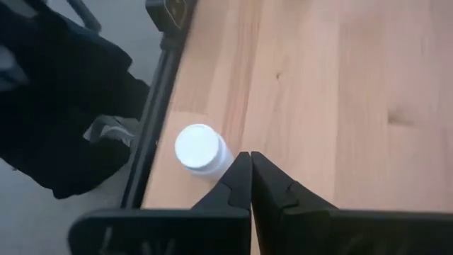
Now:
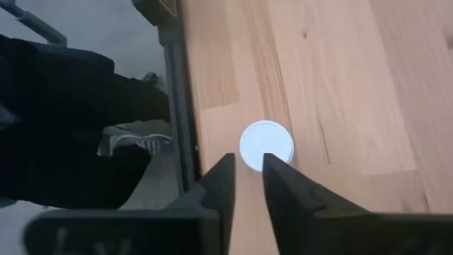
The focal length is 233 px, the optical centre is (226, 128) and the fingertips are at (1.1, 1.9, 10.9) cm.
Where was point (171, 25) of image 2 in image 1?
[174, 34]
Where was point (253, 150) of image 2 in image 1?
[188, 151]
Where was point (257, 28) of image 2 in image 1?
[241, 60]
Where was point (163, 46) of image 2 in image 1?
[162, 50]
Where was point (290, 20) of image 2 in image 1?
[270, 62]
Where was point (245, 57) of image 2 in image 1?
[223, 81]
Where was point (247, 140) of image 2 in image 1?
[183, 141]
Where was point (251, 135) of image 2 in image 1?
[187, 138]
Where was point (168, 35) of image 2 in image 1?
[169, 40]
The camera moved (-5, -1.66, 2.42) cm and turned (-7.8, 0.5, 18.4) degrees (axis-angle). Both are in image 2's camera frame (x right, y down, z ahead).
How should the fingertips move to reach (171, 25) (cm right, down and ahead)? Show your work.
Match in image 1: (174, 34)
Lens distortion: small
Without the rotation = (174, 34) rotated by (7.8, -0.5, -18.4) degrees = (135, 19)
Disparity in x = 135 − 171 = -36 px
Pixels from centre = 135 − 226 = -91 px
Depth = (focal length × move right − pixels from centre × move ahead) ÷ disparity = (233 × (-5) − (-91) × 2.42) ÷ (-36) = (-1165 − (-220.22)) ÷ (-36) = -944.78 ÷ (-36) = 26.2 cm
Right of the camera ≈ -6.1 cm
Down from the camera ≈ -11.7 cm
Offset = (right, down, depth) − fingertips = (-6.1, -11.7, 26.2) − (1.1, 1.9, 10.9) = (-7.2, -13.6, 15.3) cm
Is that point where the fingertips would close? no
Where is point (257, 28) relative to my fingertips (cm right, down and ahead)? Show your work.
Match in image 1: (241, 60)
Lens distortion: small
Without the rotation = (241, 60) rotated by (7.8, -0.5, -18.4) degrees = (211, 23)
Disparity in x = 211 − 257 = -46 px
Pixels from centre = 211 − 226 = -15 px
Depth = (focal length × move right − pixels from centre × move ahead) ÷ disparity = (233 × (-5) − (-15) × 2.42) ÷ (-46) = (-1165 − (-36.3)) ÷ (-46) = -1128.7 ÷ (-46) = 24.5 cm
Right of the camera = (x − centre x) × depth ÷ focal length = (257 − 226) × 24.5 ÷ 233 = 3.3 cm
Down from the camera = (y − centre y) × depth ÷ focal length = (28 − 128) × 24.5 ÷ 233 = -10.5 cm
Offset = (right, down, depth) − fingertips = (3.3, -10.5, 24.5) − (1.1, 1.9, 10.9) = (2.2, -12.4, 13.6) cm
Is that point where the fingertips would close? no
